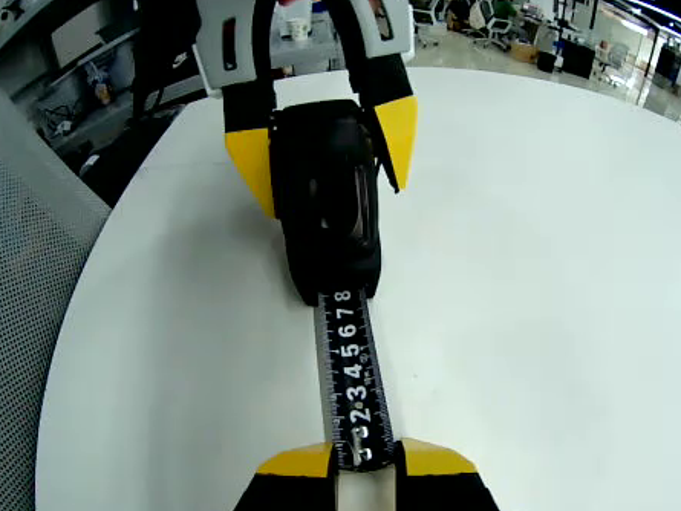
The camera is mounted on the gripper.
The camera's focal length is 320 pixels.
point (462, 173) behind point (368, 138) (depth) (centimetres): 10.4
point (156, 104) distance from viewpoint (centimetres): 82.4
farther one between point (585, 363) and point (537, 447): point (585, 363)
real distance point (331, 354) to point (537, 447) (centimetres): 10.5
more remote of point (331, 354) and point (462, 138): point (462, 138)
